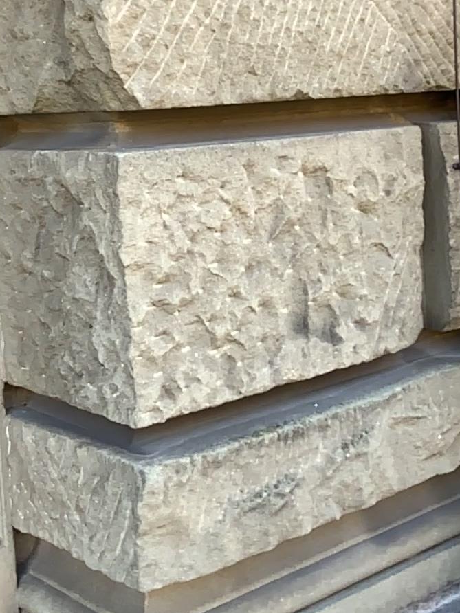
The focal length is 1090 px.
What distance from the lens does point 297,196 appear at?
76.7 inches

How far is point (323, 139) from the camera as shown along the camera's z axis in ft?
6.45

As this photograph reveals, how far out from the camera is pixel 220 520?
189 centimetres

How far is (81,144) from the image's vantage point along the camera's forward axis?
1828 mm

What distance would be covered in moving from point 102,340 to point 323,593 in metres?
0.69

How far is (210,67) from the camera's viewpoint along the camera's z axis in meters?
1.80

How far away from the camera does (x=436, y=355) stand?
2.23 m

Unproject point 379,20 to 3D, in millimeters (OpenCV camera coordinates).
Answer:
(286, -544, 2026)

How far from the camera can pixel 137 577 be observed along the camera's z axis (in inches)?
73.3

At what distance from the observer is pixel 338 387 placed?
6.92 ft

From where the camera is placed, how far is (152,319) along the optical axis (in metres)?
1.79

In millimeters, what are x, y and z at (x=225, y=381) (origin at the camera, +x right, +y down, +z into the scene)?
(-7, 126, 1892)

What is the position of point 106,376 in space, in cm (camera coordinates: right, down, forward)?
(-20, 11, 184)
